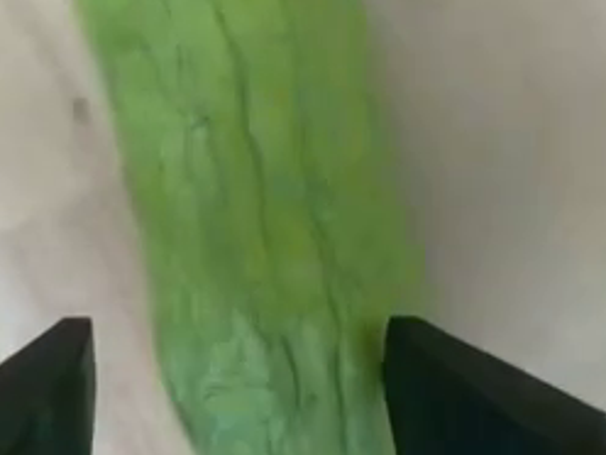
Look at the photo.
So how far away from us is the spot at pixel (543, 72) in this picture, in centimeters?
13.4

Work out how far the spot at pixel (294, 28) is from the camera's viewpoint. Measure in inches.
4.4

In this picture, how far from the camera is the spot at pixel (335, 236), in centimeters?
11.8

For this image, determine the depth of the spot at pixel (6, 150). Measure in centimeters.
15.7

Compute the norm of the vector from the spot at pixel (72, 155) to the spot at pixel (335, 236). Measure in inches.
2.5

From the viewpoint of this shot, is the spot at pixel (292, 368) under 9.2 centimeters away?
No.

